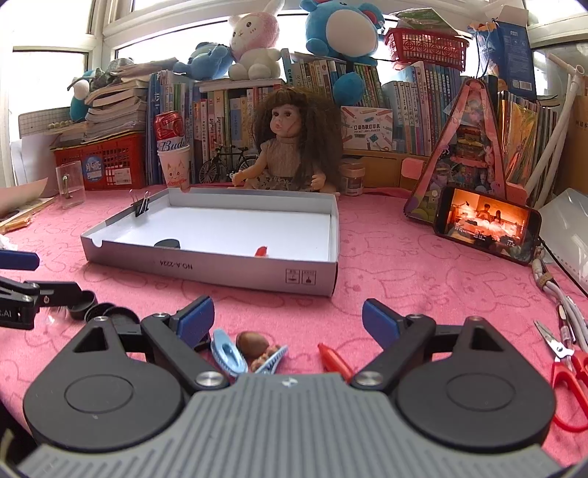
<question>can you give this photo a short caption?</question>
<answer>a cluttered pink tabletop seen from a gripper</answer>
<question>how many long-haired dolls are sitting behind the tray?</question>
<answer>just one</answer>
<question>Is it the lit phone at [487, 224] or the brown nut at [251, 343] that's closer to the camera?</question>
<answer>brown nut</answer>
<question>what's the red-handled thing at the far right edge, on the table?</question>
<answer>a pair of scissors</answer>
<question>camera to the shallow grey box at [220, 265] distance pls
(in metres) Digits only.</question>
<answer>0.245</answer>
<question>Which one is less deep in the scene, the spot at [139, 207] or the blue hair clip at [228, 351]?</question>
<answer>blue hair clip</answer>
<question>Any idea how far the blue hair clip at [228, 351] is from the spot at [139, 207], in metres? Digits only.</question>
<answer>0.315</answer>
